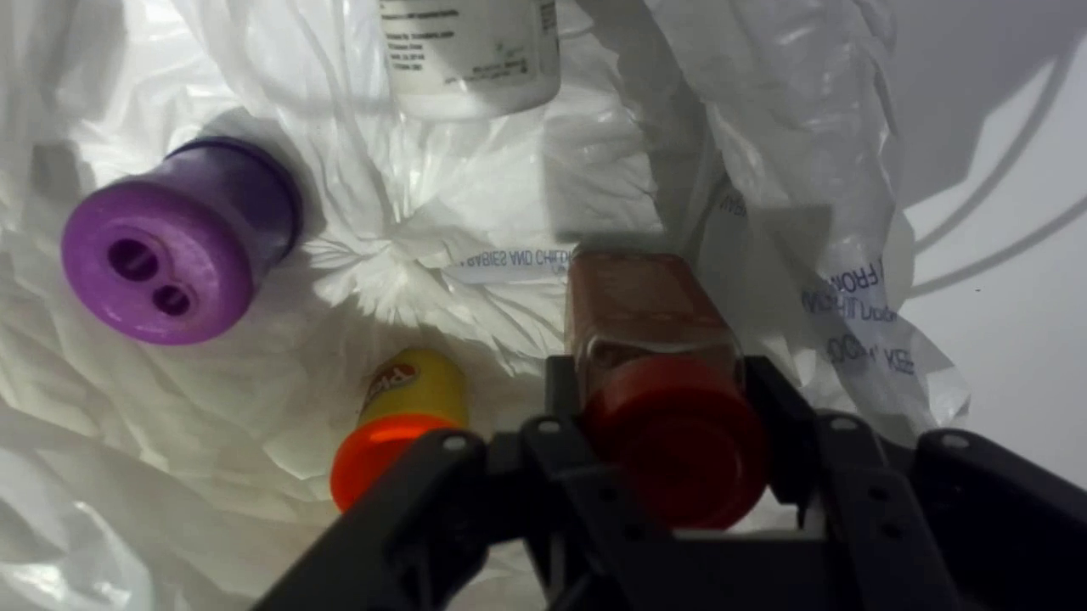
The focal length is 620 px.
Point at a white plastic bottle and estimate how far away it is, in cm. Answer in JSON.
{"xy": [481, 60], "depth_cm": 15.1}
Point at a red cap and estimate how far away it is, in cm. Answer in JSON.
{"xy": [678, 436], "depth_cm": 13.2}
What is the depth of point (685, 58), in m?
0.154
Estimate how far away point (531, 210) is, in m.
0.217
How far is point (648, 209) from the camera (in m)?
0.221
